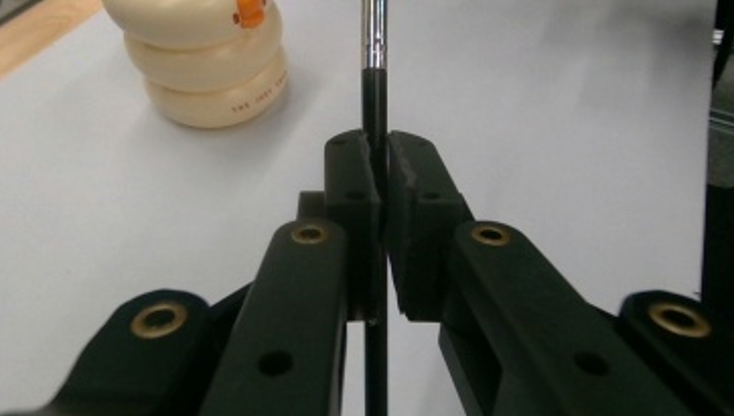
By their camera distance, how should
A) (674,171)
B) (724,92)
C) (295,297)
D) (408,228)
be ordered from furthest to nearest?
(724,92) → (674,171) → (408,228) → (295,297)

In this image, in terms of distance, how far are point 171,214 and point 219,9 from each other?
0.403 ft

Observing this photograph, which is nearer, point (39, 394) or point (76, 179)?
point (39, 394)

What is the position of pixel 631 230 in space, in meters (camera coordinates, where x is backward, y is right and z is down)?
(-0.271, 0.160, 0.014)

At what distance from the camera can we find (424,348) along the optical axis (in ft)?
0.736

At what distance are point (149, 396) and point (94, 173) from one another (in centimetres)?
28.4

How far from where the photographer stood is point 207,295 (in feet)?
0.775

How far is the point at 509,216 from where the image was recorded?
0.896 ft

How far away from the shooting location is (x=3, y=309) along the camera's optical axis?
228mm

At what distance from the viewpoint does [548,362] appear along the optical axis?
0.177 ft

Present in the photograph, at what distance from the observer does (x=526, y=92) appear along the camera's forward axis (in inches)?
13.40

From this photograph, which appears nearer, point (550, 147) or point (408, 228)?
point (408, 228)

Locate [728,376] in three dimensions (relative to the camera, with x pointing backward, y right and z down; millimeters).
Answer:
(-55, 44, 21)

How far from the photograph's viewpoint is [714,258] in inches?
13.19

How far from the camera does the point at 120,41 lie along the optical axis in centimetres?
36.5

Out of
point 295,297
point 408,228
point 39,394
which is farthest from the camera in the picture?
point 39,394

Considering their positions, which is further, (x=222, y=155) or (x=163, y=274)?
(x=222, y=155)

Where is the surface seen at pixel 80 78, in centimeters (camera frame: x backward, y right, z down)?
(-33.8, -22.7, -10.3)

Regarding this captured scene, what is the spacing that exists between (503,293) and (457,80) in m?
0.305

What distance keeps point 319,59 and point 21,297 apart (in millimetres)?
257

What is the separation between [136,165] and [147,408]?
0.277m

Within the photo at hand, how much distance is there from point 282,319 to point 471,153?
0.261 m

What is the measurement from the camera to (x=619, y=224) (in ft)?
0.895
